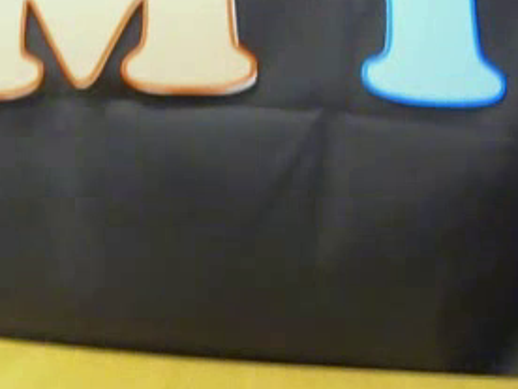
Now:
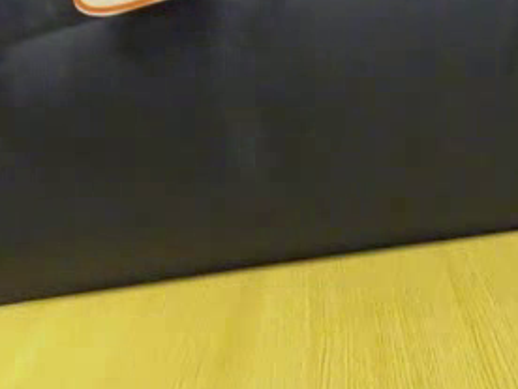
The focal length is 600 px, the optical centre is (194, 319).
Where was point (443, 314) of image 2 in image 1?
out of view
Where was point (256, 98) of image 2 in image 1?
[52, 195]
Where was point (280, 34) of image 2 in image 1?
[90, 146]
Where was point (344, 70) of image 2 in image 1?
[128, 187]
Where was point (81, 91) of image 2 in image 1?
out of view
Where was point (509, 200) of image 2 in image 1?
[249, 329]
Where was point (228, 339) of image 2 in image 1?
out of view
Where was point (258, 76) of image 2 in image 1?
[58, 177]
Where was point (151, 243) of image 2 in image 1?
out of view
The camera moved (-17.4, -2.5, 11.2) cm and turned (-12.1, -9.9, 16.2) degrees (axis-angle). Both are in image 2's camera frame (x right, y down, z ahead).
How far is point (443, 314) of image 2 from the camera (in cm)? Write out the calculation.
Match in image 1: out of view, so can't triangulate
Depth by eye ≈ 51.6 cm
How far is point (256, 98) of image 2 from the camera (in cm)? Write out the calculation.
Match in image 1: (52, 195)
Lens distortion: too large to triangulate
Depth by eye ≈ 55.3 cm
